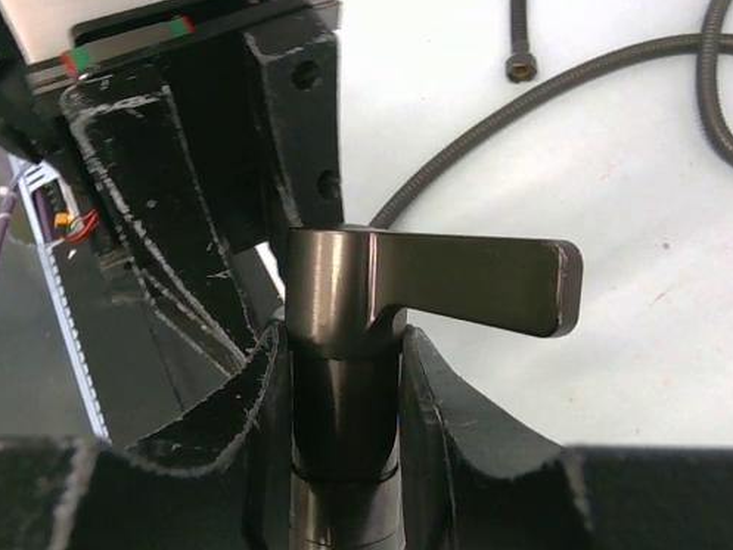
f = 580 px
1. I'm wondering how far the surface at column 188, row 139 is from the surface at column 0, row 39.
12.4cm
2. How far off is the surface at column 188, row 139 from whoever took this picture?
15.8cm
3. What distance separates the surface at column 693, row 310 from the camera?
37.5cm
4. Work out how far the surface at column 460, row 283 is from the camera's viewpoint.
10.5cm
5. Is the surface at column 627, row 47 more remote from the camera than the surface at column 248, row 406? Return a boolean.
true
